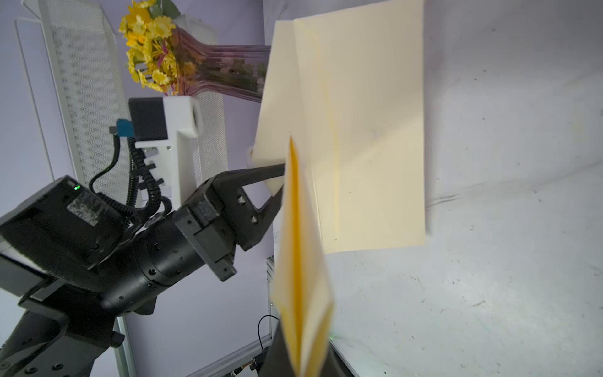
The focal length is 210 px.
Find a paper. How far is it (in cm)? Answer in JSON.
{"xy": [342, 97], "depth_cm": 20.1}
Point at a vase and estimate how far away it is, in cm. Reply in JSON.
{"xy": [227, 69], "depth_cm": 32.2}
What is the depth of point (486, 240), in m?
0.188
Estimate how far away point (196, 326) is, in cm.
63.1
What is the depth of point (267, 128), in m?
0.197
